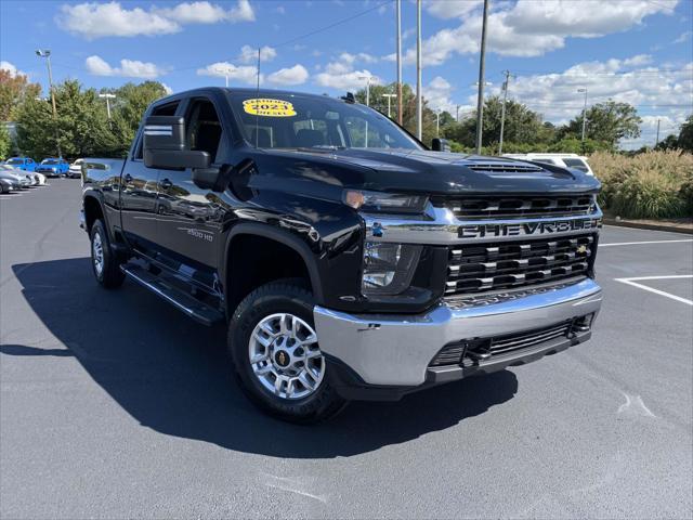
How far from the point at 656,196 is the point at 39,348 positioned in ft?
53.2

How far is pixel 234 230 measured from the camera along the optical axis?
3211mm

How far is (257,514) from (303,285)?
1.15 meters

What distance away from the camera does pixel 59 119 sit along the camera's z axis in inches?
2104

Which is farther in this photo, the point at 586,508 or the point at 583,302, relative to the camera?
the point at 583,302

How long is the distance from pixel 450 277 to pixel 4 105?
290 feet

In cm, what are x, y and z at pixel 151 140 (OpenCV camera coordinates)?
(-126, -77, 341)

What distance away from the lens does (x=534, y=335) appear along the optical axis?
289cm

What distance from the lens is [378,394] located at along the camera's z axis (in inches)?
103

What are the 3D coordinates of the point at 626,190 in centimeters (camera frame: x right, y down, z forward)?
(856, -214, 1616)

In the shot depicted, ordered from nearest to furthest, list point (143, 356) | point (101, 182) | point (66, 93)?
point (143, 356) < point (101, 182) < point (66, 93)

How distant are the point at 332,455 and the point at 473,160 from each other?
6.06ft

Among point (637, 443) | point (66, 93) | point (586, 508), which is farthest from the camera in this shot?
point (66, 93)

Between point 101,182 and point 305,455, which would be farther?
point 101,182

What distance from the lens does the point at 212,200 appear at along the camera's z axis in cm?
349

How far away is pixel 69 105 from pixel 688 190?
56.4 m

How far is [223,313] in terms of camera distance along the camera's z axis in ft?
11.9

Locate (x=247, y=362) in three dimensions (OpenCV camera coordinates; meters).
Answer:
(-0.60, 0.62, 3.20)

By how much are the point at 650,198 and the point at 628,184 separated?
2.86 feet

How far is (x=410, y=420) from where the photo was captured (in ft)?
10.7

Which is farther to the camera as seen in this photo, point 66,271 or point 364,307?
point 66,271

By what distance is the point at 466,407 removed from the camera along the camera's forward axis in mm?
3441

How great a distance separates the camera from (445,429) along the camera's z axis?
3170 mm
